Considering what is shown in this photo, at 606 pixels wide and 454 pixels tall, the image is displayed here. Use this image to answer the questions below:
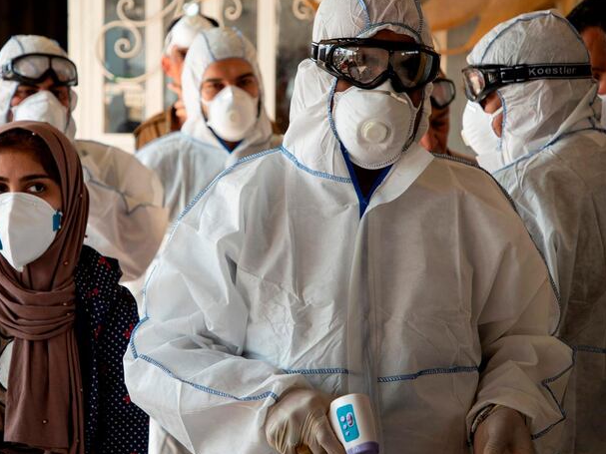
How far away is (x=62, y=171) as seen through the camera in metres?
2.44

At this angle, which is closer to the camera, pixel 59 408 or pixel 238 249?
pixel 238 249

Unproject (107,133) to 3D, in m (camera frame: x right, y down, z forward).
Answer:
(-1.20, -0.58, 6.72)

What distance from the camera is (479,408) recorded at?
1865mm

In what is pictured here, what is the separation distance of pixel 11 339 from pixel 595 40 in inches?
72.6

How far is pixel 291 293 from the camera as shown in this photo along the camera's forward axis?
1.87 m

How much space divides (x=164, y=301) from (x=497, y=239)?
59cm

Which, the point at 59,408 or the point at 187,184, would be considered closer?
the point at 59,408

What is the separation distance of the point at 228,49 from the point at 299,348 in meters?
2.55

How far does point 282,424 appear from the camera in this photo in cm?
170

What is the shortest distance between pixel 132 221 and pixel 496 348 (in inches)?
77.6

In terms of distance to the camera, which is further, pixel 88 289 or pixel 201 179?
pixel 201 179

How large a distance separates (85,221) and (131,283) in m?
1.84

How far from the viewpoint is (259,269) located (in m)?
1.88

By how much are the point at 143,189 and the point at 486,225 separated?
83.4 inches

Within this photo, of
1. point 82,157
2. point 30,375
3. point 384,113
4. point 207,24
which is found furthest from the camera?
point 207,24

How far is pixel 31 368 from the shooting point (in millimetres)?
2260

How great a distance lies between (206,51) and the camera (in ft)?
13.9

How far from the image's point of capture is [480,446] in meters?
1.80

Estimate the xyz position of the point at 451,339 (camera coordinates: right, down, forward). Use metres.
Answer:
(0.25, 0.19, 1.88)

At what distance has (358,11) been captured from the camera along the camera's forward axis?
6.27ft

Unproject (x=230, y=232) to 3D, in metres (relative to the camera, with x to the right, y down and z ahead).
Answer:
(-0.12, 0.01, 1.87)

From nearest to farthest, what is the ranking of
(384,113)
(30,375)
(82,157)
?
(384,113), (30,375), (82,157)
